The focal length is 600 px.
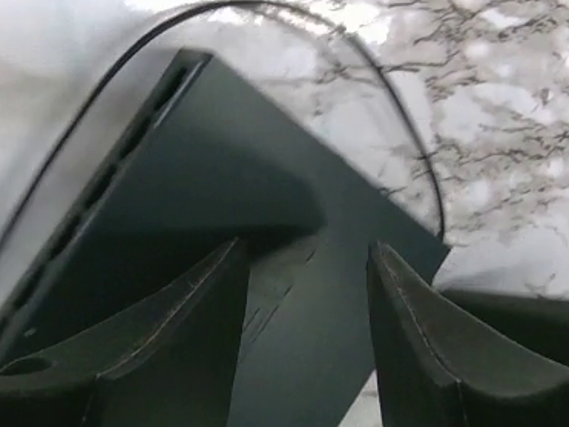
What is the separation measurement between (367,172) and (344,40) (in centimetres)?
4.3

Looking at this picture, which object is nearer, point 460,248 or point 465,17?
point 465,17

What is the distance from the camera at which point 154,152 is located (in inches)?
5.42

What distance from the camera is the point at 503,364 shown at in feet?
0.24

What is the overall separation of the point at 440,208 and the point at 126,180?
0.396 ft

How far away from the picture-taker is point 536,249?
0.24 meters

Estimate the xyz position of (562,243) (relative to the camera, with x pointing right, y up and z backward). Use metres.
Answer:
(0.119, -0.013, -0.251)

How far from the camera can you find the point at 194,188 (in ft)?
0.47

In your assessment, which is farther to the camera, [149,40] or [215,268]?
[149,40]

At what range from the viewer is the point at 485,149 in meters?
0.22

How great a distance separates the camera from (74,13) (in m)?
0.15

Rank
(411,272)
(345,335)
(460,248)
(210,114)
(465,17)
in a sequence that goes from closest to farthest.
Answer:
1. (411,272)
2. (210,114)
3. (345,335)
4. (465,17)
5. (460,248)

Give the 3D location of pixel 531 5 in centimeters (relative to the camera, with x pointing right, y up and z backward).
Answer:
(8.9, 7.5, -20.7)

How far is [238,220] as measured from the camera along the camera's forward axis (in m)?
0.15

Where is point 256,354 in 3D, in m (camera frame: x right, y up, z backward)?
(-0.007, -0.037, -0.162)

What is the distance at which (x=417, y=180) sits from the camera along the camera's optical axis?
0.677ft

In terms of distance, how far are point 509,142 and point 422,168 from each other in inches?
1.64

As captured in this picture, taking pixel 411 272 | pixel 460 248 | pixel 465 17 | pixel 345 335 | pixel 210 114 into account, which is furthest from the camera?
pixel 460 248

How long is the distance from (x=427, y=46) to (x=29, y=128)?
12.2 centimetres

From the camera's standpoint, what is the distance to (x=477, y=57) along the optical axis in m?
0.20

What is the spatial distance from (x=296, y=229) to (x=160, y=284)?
1.47 inches

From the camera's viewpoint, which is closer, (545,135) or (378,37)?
(378,37)

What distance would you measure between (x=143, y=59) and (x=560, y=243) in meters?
0.19
